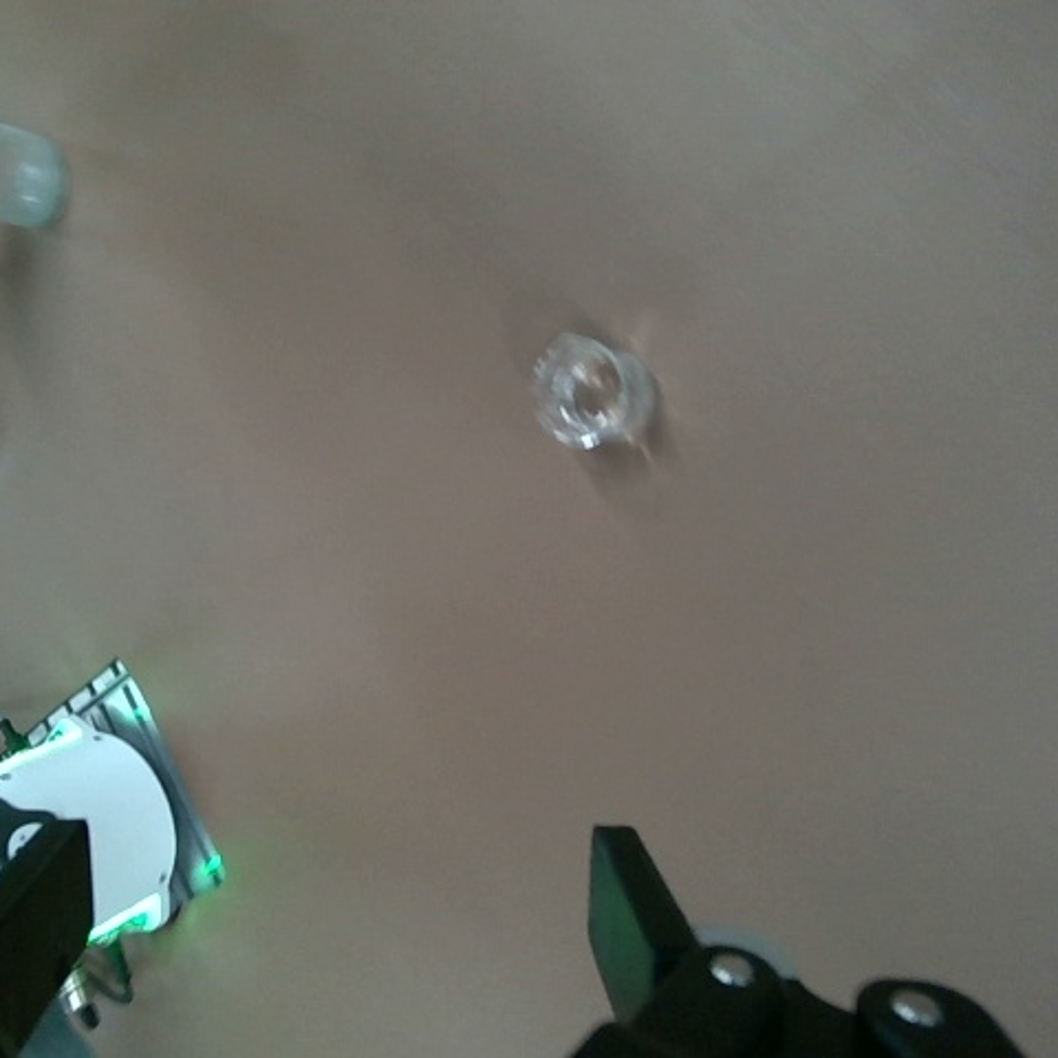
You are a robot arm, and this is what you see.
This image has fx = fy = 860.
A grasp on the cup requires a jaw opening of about 7.2 centimetres.
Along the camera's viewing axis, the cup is 45.7 centimetres out.
